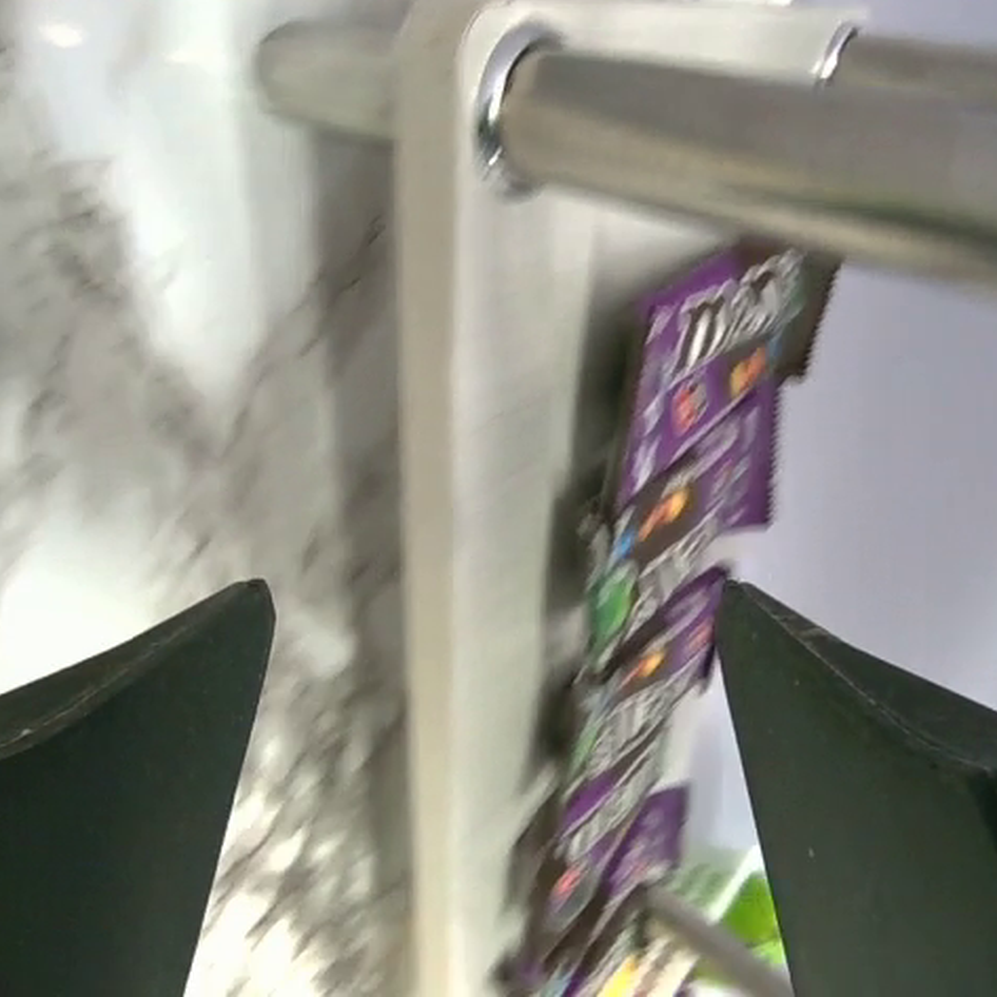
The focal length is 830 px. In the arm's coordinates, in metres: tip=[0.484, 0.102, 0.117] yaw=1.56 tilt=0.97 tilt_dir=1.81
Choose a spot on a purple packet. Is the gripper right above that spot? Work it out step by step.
Purple packet: at (734, 323)
Where the gripper would land: (156, 430)
Offset right in the image ≈ 0.133 m
Offset up in the image ≈ -0.002 m
Image right, in the arm's axes = (cos(yaw), sin(yaw)) = (cos(1.56), sin(1.56)) = (0.011, 1.000)
Image up, in the arm's axes = (-sin(yaw), cos(yaw)) = (-1.000, 0.011)
Move = offset right × image right + offset up × image up = 0.133 × (0.011, 1.000) + (-0.002) × (-1.000, 0.011) = (0.003, 0.133) m
Goal = tip + move = (0.484, 0.102) + (0.003, 0.133) = (0.487, 0.235) m
Length of the move = √(0.003² + 0.133²) = 0.133 m
Lined up (within 0.02 m)? 0.133 ≥ 0.02, so no
